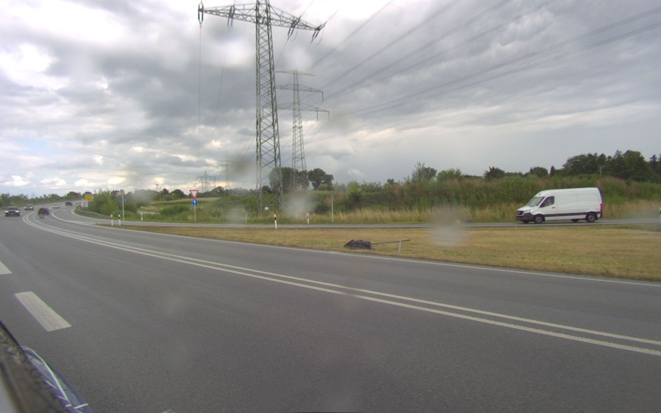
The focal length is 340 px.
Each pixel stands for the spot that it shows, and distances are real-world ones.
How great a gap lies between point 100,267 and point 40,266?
6.12 feet

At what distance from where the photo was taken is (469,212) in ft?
110

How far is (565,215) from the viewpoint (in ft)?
85.4

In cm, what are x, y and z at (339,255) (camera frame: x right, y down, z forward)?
(46, 159, 1131)

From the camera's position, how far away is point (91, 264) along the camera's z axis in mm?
9953

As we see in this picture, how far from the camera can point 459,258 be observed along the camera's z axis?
9.96 m

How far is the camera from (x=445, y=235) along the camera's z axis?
18.8 m

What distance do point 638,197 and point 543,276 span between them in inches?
1654

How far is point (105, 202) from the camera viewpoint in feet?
245

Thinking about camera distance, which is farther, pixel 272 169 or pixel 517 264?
pixel 272 169

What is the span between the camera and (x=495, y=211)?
3441 centimetres

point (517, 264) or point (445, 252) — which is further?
point (445, 252)

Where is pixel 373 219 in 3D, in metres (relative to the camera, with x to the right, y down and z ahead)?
(4.80, 1.36, 34.42)

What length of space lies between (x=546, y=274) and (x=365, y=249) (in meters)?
5.95

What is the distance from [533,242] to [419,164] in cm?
6237

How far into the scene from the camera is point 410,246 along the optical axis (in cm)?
1369

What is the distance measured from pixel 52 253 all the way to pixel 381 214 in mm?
26882

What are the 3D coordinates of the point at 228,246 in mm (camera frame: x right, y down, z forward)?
(-4226, 1723, 14915)

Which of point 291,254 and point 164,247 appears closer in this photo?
point 291,254

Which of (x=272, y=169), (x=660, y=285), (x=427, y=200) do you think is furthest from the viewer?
(x=272, y=169)

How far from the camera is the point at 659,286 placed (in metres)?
6.36

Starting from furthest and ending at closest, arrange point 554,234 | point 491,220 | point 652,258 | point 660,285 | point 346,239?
point 491,220, point 554,234, point 346,239, point 652,258, point 660,285

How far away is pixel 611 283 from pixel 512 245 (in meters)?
6.42
